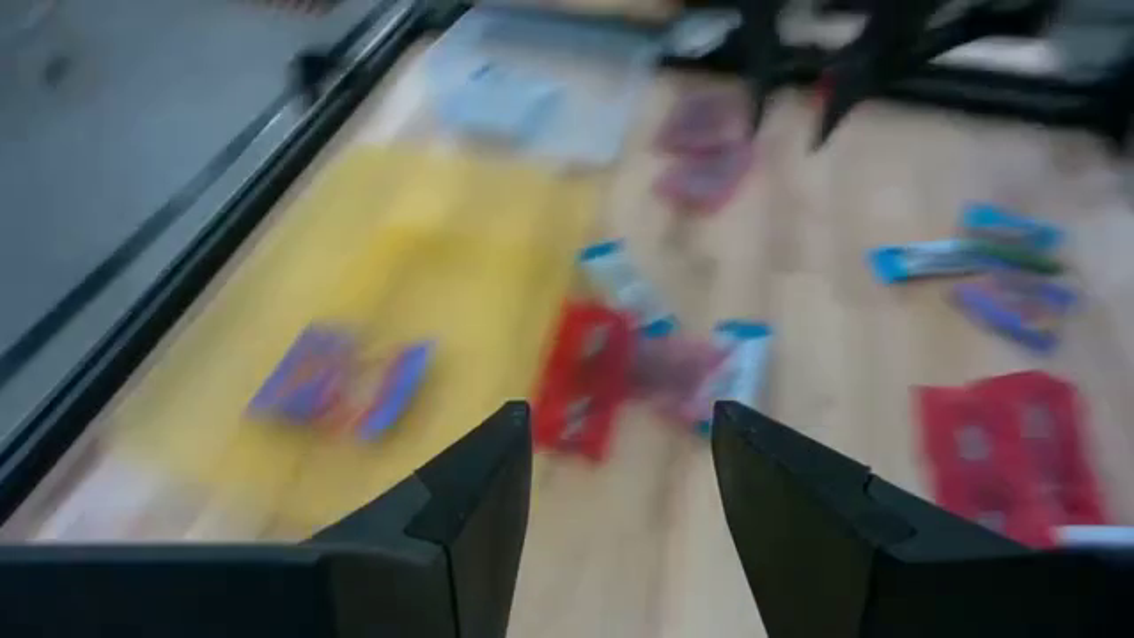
### For my lab report, what is the width of the red packet near 585,381? No need to be exact. Say it as you would aloud.
two inches

### Could you estimate how far the red packet near 585,381 is from the camera? No need to be exact. Say it as you would aloud.
fourteen inches

